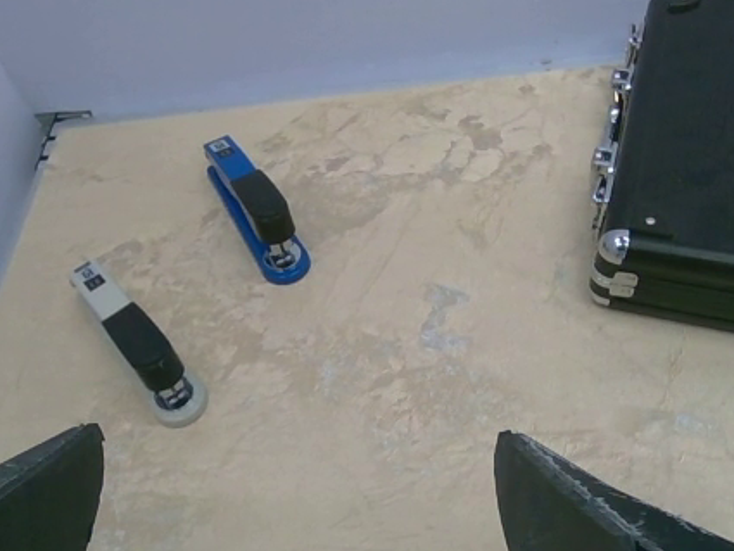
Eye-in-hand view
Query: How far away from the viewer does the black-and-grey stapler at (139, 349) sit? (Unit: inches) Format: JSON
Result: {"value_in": 15.8}
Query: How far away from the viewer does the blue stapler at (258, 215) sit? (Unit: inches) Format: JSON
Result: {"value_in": 18.4}
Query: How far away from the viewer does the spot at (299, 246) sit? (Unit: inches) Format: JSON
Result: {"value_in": 19.9}
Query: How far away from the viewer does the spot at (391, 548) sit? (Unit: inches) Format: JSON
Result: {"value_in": 14.4}
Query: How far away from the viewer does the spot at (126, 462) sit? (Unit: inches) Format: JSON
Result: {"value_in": 16.4}
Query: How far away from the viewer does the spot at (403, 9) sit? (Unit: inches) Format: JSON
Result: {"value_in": 24.3}
